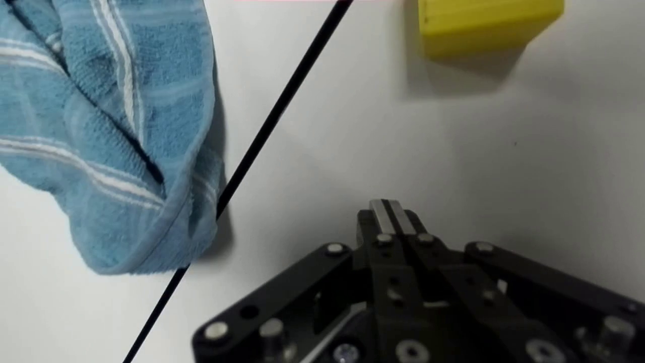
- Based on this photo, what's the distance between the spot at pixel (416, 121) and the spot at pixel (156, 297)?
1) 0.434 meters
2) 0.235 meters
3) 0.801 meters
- 2
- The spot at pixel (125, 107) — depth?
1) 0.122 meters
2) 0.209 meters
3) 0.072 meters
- 2
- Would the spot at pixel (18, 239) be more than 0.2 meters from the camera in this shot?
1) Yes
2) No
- 1
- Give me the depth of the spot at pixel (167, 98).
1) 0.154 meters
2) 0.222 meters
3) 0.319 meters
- 2
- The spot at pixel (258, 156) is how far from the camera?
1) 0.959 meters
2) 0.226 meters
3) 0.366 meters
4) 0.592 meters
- 2
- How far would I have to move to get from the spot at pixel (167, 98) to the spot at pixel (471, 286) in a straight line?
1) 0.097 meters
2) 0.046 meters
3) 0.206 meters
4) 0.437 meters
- 3
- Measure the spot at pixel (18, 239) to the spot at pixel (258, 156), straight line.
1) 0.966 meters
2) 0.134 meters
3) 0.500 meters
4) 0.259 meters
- 4
